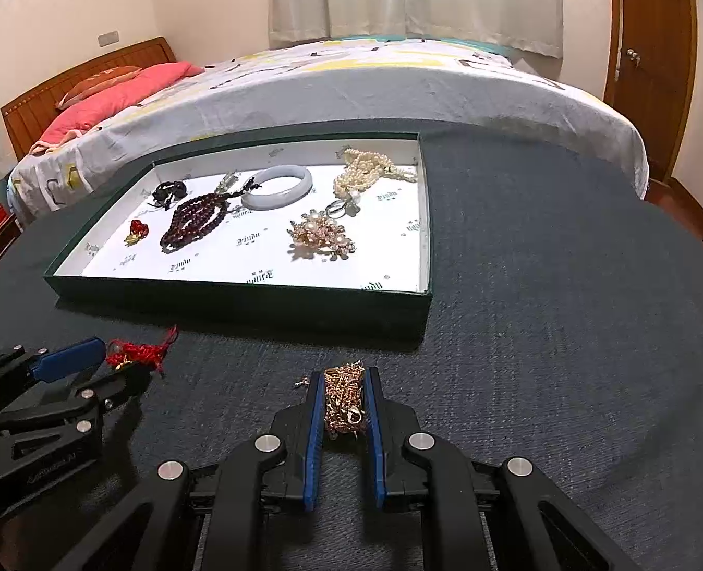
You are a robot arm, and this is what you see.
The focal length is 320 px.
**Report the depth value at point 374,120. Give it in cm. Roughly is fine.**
45 cm

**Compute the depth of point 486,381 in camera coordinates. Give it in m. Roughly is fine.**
0.14 m

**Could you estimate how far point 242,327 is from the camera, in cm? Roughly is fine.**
18 cm

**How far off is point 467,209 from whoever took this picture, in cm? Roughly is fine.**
25 cm

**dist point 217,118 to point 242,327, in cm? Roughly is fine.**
52 cm

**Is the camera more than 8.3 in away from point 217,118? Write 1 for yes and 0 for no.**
1

